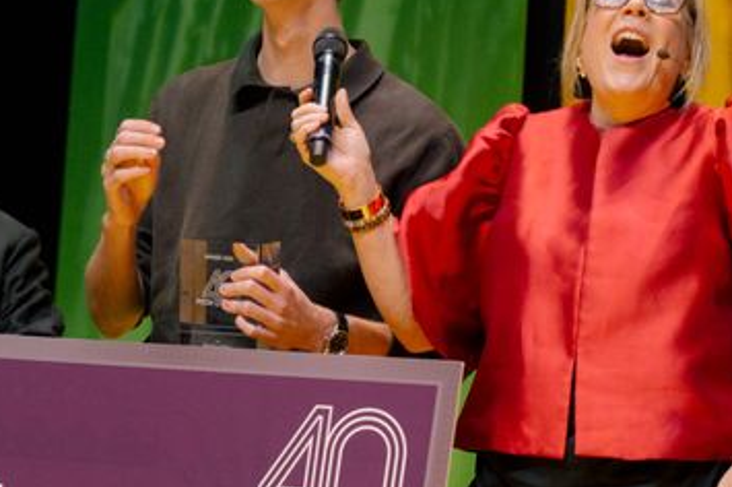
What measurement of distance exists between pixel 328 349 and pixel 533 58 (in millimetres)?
2474

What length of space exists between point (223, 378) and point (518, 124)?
524 millimetres

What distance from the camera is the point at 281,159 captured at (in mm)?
5407

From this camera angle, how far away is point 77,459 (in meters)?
5.09

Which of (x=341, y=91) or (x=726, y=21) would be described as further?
(x=726, y=21)

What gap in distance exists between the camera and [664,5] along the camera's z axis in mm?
4908

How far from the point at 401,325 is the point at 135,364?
0.35 meters

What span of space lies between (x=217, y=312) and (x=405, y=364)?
0.53 m

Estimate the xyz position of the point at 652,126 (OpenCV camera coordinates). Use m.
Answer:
(0.36, -0.15, 4.93)

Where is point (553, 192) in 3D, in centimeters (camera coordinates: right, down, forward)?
(24, -6, 494)

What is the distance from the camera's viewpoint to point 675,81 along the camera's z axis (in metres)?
5.00

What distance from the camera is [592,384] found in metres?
4.72

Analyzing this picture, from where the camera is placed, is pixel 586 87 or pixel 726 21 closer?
pixel 586 87

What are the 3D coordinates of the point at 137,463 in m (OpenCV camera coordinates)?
(-0.30, 0.28, 5.03)

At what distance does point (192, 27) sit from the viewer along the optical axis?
8.21 metres

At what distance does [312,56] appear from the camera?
545 centimetres

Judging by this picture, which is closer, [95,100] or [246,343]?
[246,343]

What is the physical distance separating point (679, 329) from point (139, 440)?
763 mm

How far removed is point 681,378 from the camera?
4676mm

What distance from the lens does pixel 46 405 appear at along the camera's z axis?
5.15 m

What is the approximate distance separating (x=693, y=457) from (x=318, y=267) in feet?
2.83
